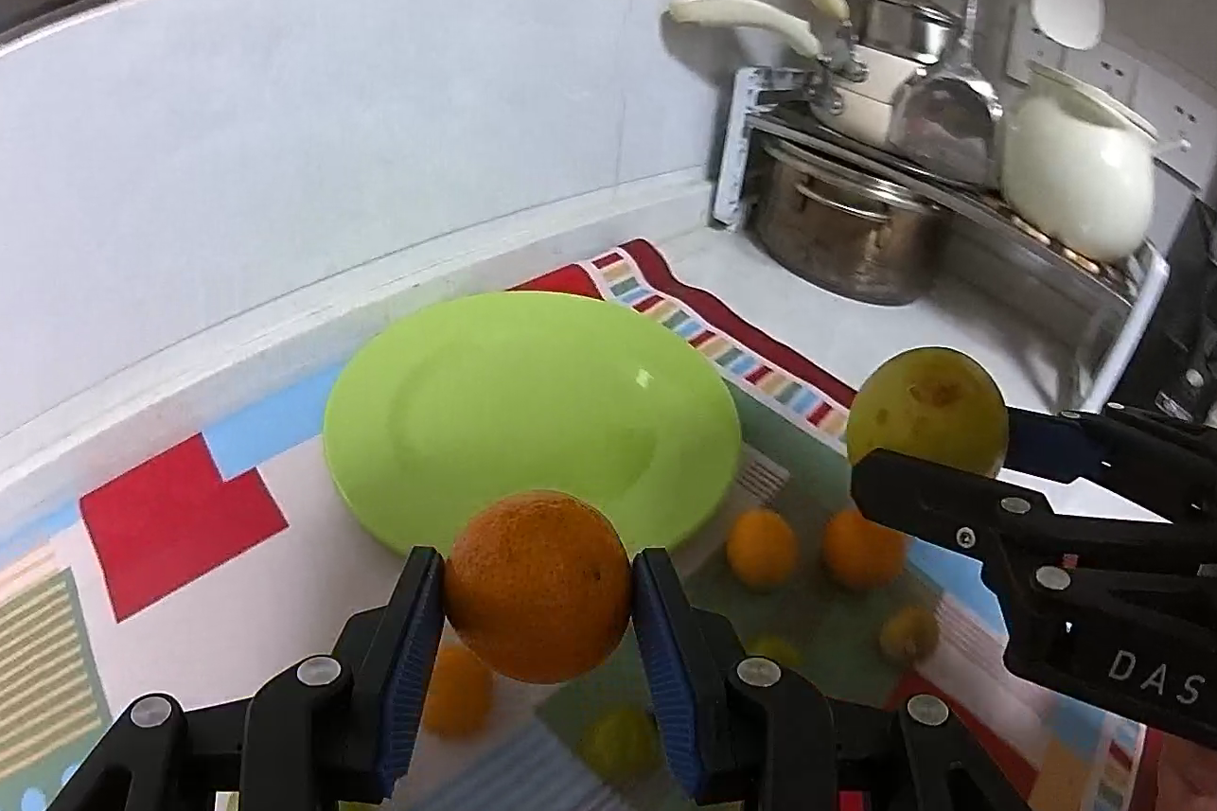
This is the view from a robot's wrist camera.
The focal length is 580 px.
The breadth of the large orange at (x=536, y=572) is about 0.035m.
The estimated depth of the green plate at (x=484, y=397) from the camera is 0.330m.
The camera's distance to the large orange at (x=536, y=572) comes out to 0.102m.
